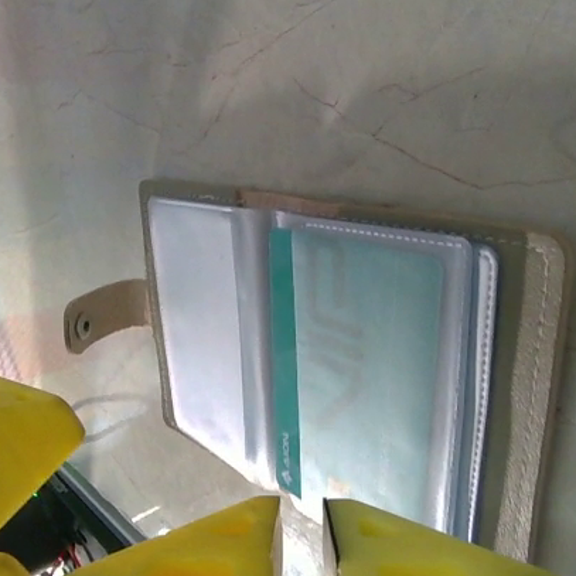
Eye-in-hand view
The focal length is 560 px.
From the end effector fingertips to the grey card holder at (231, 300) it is 104 mm.
